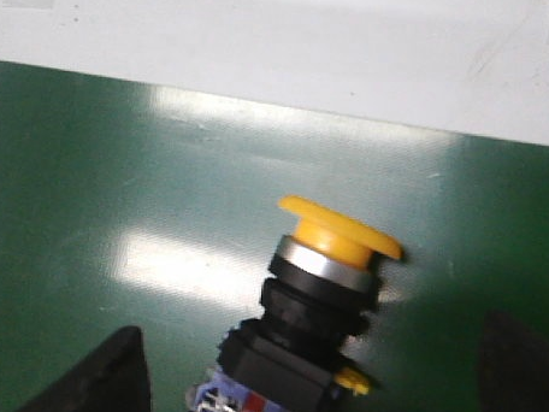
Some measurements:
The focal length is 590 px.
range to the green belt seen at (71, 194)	21 centimetres.
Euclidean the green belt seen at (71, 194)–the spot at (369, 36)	15 centimetres.
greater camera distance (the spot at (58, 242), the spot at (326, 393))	The spot at (58, 242).
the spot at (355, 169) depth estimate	19 centimetres.
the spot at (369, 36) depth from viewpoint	27 centimetres.
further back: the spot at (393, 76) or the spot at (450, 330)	The spot at (393, 76).
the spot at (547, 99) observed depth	25 centimetres.
